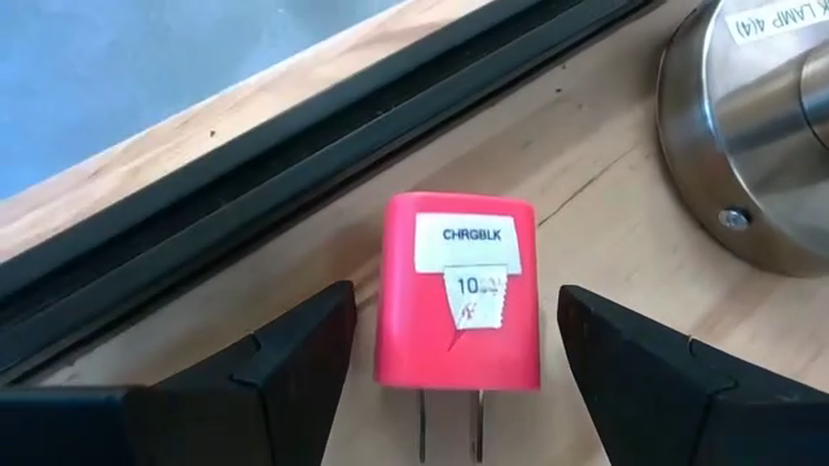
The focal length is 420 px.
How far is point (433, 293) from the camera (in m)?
0.082
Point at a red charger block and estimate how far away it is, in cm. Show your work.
Pixel: (456, 291)
Edge pixels: (457, 194), (457, 388)
Size in pixels = 388 - 194 = 194 px
Physical size ≈ 3.8 cm
Depth = focal length · physical size / size in pixels = 420 · 3.8 / 194 = 8.2 cm
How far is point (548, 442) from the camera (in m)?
0.102
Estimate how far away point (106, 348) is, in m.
0.094
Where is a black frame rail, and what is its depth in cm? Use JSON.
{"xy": [324, 130], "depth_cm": 9.9}
